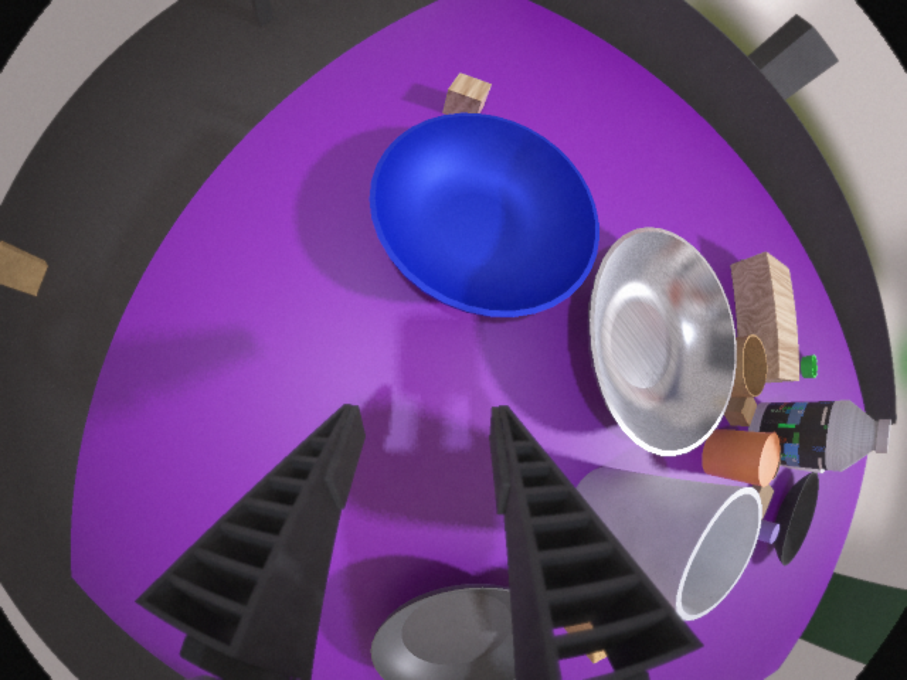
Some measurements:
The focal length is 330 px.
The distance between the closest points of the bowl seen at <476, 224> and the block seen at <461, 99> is 3.3 centimetres.
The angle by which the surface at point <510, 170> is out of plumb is 48 deg.
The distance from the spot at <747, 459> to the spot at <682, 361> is 10.2 centimetres.
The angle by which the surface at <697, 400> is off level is 51 deg.
